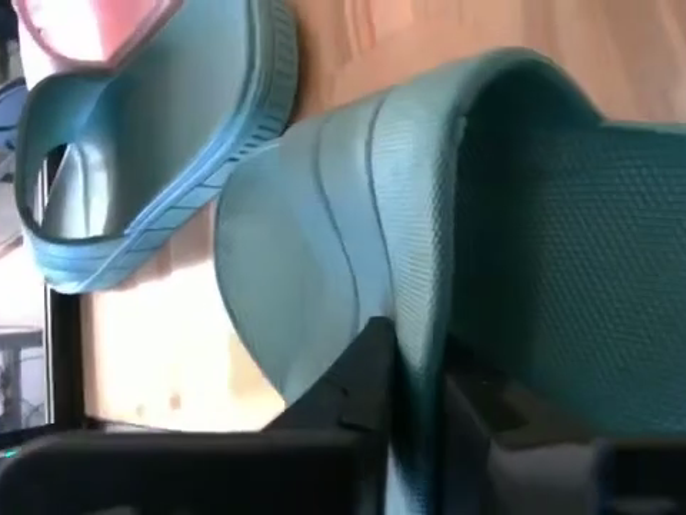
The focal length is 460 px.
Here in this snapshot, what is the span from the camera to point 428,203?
0.279 ft

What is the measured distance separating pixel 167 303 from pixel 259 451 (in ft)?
0.784

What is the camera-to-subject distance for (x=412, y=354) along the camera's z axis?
86mm

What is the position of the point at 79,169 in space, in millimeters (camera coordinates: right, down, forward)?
(-178, -59, 321)

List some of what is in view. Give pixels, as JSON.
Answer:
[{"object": "strap", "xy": [379, 231]}]

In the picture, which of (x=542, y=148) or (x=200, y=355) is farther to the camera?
(x=200, y=355)

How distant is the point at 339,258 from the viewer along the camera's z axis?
0.410ft

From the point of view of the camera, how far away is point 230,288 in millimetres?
168

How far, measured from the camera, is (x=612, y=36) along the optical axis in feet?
0.360

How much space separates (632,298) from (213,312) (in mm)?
181

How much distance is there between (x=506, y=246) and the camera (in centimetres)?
10.5

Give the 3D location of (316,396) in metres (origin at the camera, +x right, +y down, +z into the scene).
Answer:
(-0.004, 0.020, 0.067)

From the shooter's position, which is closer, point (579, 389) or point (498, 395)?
point (498, 395)

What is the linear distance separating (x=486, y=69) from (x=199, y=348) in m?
0.195

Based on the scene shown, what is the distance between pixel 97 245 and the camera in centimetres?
25.7

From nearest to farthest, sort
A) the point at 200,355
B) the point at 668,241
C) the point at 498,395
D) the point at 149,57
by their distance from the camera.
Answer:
1. the point at 498,395
2. the point at 668,241
3. the point at 200,355
4. the point at 149,57

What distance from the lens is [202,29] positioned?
0.732ft

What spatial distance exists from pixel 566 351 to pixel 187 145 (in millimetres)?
201
